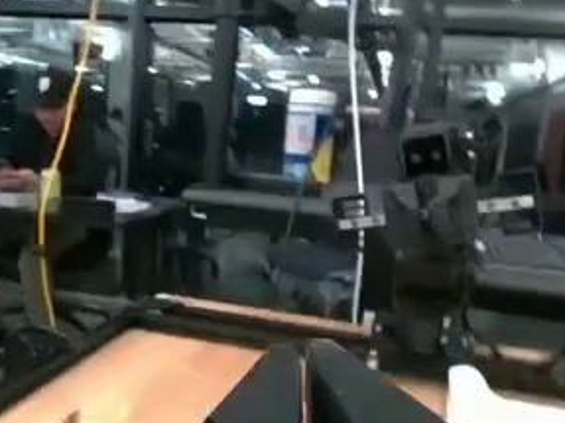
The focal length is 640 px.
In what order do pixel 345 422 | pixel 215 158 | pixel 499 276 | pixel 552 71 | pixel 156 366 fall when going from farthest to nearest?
1. pixel 552 71
2. pixel 215 158
3. pixel 499 276
4. pixel 156 366
5. pixel 345 422

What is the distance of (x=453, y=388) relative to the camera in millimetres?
561

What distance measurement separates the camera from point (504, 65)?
3586mm

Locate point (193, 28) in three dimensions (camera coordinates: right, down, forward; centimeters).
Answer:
(-50.6, -102.2, 362.2)

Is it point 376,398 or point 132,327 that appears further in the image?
point 132,327

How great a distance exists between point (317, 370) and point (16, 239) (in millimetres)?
2921

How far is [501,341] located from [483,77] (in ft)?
9.313

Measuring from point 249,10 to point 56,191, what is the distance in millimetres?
1358

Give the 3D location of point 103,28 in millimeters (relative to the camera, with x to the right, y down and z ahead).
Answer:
(-1041, -1054, 3680)

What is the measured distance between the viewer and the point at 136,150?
3.685m

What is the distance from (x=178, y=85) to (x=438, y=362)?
3.141 meters

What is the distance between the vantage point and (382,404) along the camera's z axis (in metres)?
0.078

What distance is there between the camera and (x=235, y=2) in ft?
4.349

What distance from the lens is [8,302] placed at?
2919mm

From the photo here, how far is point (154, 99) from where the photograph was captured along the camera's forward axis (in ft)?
12.088

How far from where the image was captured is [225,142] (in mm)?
1328

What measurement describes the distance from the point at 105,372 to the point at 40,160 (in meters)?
2.498

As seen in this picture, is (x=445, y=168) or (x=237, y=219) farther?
(x=237, y=219)

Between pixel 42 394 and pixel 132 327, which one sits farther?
pixel 132 327

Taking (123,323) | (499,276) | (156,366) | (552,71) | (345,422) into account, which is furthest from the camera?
(552,71)

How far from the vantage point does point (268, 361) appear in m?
0.093

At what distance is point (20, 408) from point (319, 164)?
1.030 m

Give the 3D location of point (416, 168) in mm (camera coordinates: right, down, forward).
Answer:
(136, -43, 675)
